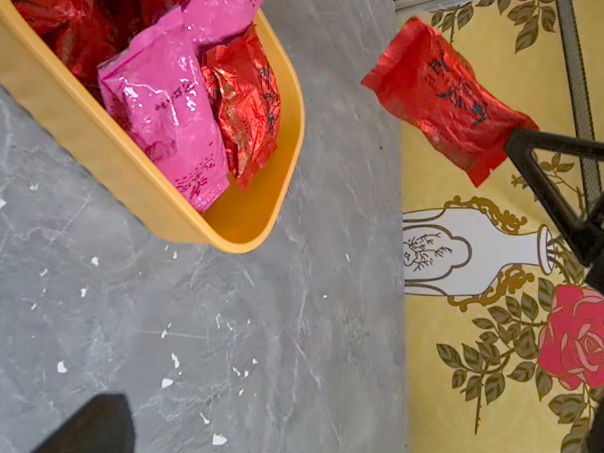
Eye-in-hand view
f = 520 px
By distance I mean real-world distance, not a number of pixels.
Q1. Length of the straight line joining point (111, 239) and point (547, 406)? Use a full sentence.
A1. The vector from point (111, 239) to point (547, 406) has a length of 63.3 centimeters.

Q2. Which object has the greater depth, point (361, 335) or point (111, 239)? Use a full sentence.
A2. Of point (361, 335) and point (111, 239), the one with the larger depth is point (361, 335).

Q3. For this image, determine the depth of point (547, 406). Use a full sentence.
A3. Along the camera's viewing axis, point (547, 406) is 72.4 centimeters out.

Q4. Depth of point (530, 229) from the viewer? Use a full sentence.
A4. Measured from the camera, point (530, 229) is 75.0 centimeters away.

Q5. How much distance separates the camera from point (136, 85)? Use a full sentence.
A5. The picture puts point (136, 85) at a depth of 26.6 centimeters.

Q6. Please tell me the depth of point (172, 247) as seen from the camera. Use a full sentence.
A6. The z-distance from the camera to point (172, 247) is 38.7 centimeters.

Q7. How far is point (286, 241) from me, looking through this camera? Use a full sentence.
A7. The camera sees point (286, 241) at a depth of 51.3 centimeters.

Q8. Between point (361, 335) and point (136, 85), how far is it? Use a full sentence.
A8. A straight line from point (136, 85) to point (361, 335) would be 44.6 centimeters long.

